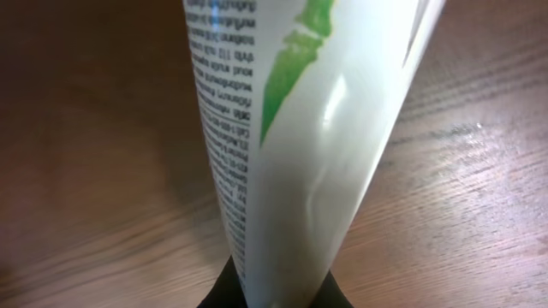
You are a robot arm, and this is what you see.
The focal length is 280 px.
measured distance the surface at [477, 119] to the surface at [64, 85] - 7 inches
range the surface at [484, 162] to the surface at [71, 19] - 7 inches
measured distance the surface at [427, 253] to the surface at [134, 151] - 6 inches
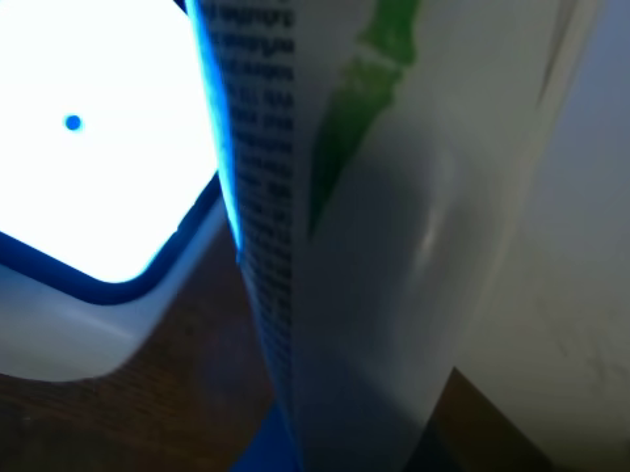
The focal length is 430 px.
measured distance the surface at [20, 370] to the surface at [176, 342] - 3 inches
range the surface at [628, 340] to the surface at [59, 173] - 14 inches
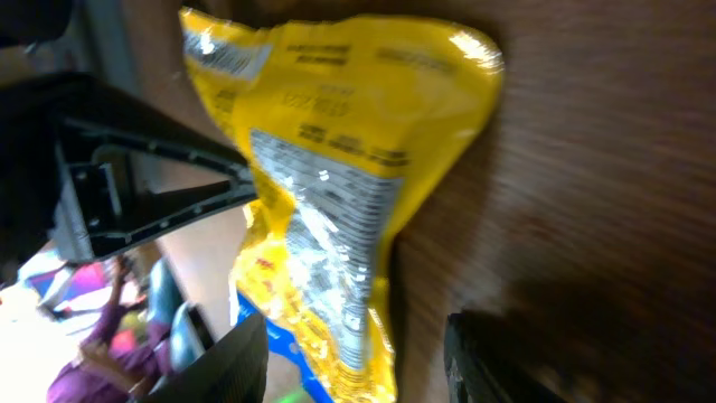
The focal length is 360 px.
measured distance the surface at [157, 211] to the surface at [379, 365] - 5 inches
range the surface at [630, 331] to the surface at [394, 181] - 2 inches
